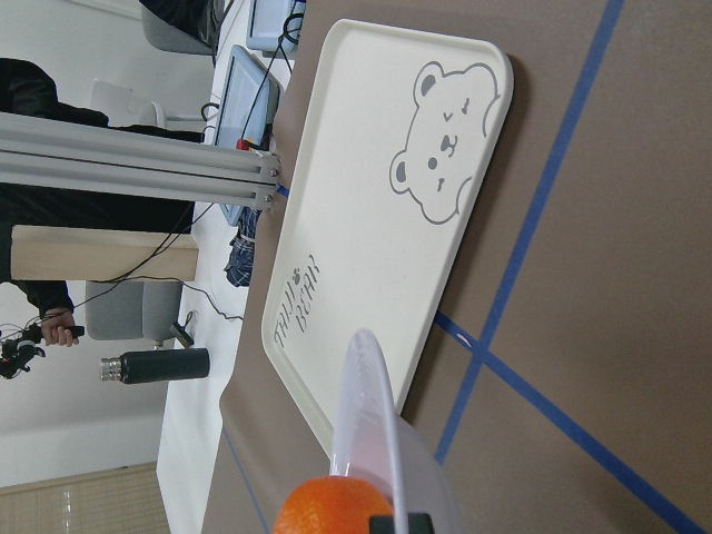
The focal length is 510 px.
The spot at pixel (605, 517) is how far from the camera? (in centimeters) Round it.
27
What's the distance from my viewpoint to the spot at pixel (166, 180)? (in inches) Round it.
22
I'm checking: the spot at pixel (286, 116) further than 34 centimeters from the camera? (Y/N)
Y.
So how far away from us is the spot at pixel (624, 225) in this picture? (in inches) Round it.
10
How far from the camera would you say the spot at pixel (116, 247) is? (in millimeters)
1203
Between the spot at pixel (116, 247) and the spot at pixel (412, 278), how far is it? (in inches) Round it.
39
